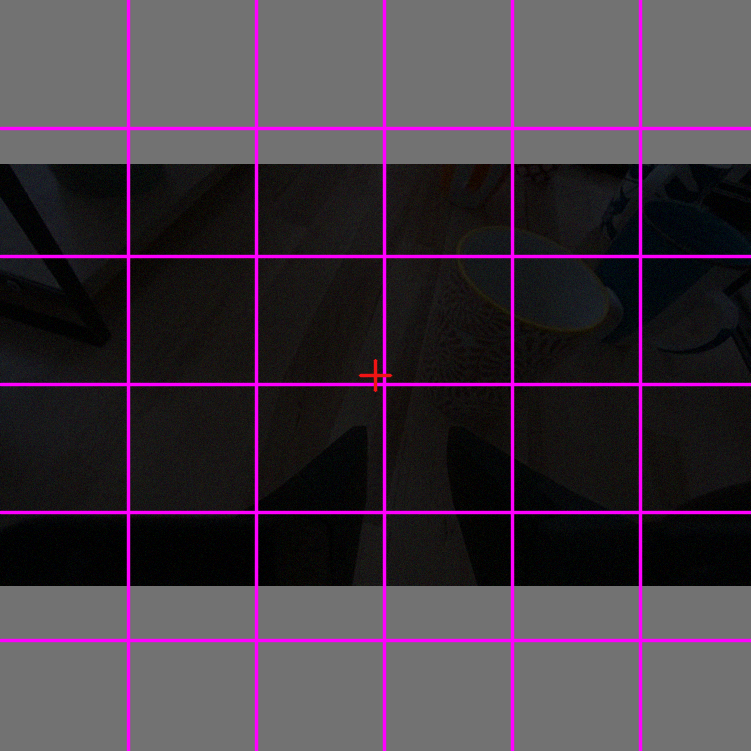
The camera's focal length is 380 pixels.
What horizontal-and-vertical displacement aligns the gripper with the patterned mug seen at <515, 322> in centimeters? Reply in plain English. Adjust 5.5 cm to the right and 1.9 cm up.
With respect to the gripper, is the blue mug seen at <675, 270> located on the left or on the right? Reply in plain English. The answer is right.
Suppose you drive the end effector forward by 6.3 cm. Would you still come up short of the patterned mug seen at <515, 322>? yes
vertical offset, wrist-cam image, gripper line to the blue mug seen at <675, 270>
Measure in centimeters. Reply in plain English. It's 3.7 cm up.
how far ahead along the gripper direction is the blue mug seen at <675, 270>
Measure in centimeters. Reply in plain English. Roughly 18.6 cm ahead of the tips.
